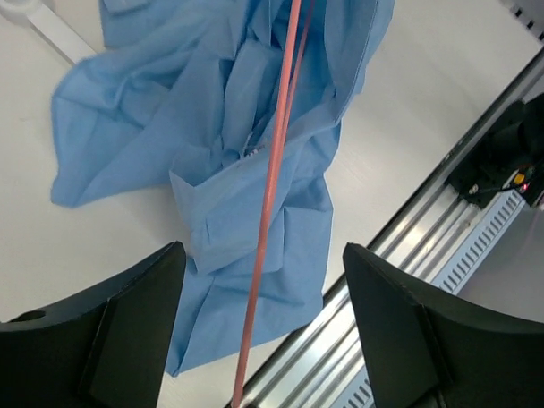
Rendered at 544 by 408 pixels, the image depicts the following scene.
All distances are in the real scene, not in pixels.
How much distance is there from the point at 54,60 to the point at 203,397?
1.530 feet

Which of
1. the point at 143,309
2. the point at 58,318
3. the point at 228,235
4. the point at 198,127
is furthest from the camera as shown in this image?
the point at 198,127

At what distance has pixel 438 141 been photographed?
532mm

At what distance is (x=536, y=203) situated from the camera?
0.538 m

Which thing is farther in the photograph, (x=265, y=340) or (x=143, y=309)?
(x=265, y=340)

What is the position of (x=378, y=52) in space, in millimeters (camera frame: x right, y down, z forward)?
(164, -235, 539)

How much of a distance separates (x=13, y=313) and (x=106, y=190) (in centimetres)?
17.3

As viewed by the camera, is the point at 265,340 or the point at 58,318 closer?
the point at 58,318

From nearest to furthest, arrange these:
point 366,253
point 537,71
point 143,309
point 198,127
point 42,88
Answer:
1. point 143,309
2. point 366,253
3. point 198,127
4. point 42,88
5. point 537,71

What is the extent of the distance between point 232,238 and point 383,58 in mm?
388

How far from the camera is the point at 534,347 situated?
0.046 m

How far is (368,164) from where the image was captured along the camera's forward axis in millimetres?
503

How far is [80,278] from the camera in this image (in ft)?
1.344

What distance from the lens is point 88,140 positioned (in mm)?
421

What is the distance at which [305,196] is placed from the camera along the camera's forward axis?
44.9cm

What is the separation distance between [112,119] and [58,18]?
15.4 cm

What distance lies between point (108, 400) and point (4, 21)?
55.7 cm

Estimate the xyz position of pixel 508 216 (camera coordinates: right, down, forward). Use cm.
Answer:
(36.0, 2.0, 52.8)

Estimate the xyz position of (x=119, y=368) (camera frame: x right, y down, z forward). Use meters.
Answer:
(-0.036, 0.038, 0.081)

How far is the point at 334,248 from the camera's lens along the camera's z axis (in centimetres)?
47.2

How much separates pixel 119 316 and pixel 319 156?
0.395m

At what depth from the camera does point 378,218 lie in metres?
0.491

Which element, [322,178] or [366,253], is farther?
[322,178]
